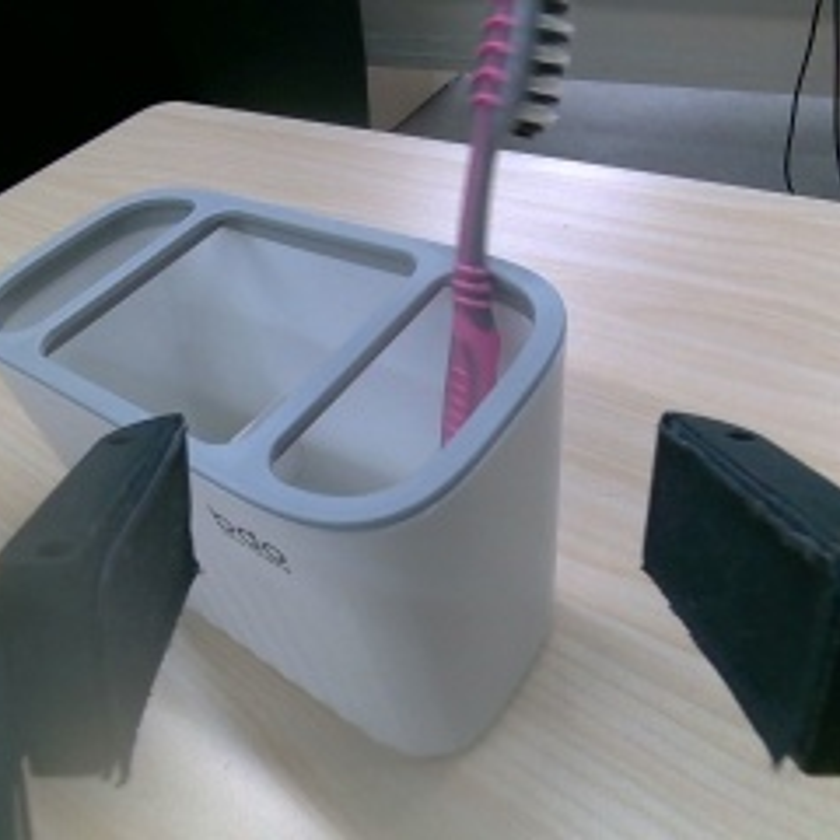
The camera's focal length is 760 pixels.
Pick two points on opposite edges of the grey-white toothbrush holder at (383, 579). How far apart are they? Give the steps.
Physical size ~ 16.4 cm
Edge pixels: (74, 229), (550, 580)
Apparent size = sqrt((550 - 74)**2 + (580 - 229)**2) = 591 px
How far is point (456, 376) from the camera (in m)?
0.169
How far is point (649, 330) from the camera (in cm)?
31.0
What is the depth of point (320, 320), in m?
0.221
